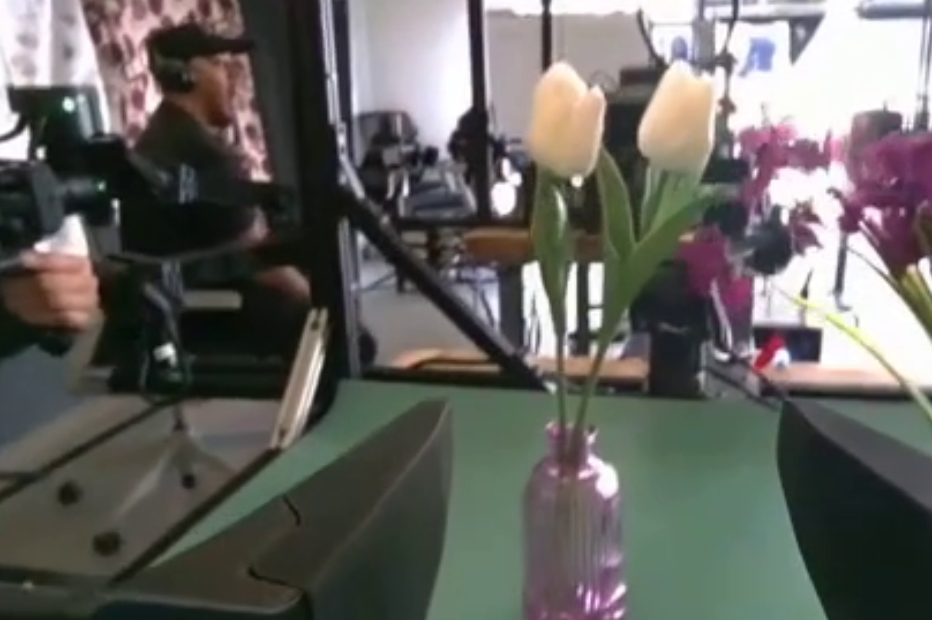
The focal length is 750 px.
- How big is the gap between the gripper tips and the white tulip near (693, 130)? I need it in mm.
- 284 mm
